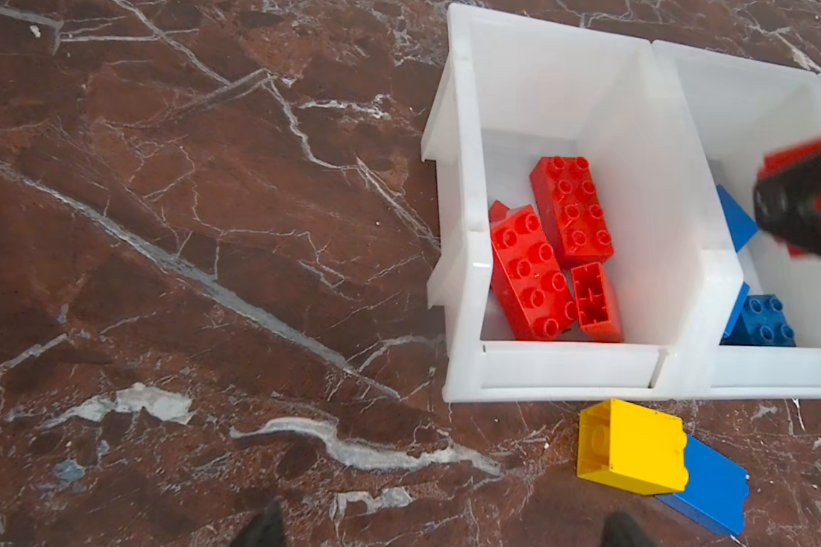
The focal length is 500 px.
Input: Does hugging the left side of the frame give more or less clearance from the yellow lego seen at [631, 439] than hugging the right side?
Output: More.
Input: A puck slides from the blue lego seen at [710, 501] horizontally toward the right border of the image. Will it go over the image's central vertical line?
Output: No.
